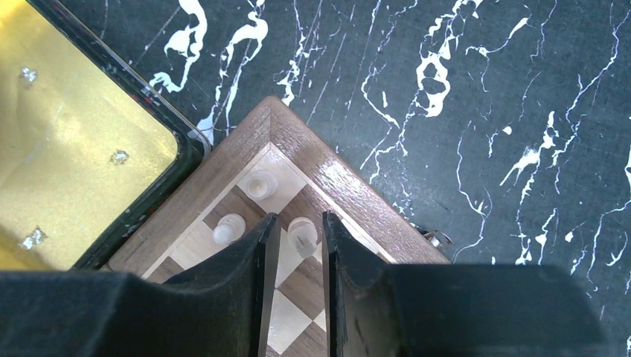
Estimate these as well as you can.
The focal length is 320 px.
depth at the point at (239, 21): 8.4 inches
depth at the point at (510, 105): 8.9 inches
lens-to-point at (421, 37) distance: 8.7 inches
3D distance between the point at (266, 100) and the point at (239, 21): 2.6 inches
